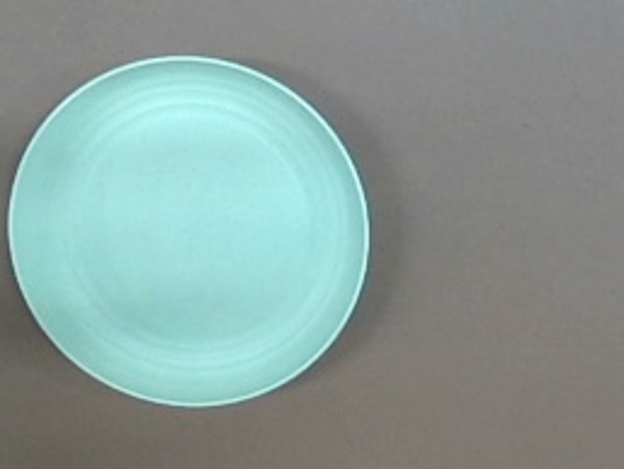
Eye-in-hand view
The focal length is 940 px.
**Question:** Scanning this image left to right, as in English, would you reach the green plate at [190, 232] before or after the centre? Format: JSON
**Answer:** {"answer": "before"}

**Question:** Would the part of the green plate at [190, 232] survive a crop that discards the left half of the image? Format: JSON
**Answer:** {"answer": "no"}

